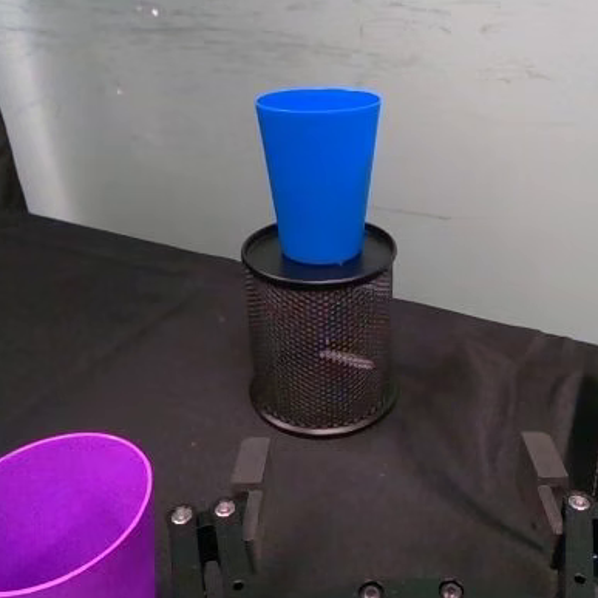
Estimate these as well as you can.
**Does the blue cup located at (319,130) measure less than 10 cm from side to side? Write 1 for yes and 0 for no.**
1

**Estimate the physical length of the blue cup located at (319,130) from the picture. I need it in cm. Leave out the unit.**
9.5

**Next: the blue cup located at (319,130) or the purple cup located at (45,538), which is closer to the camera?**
purple cup

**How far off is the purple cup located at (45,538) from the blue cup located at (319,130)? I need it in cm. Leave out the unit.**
19.7

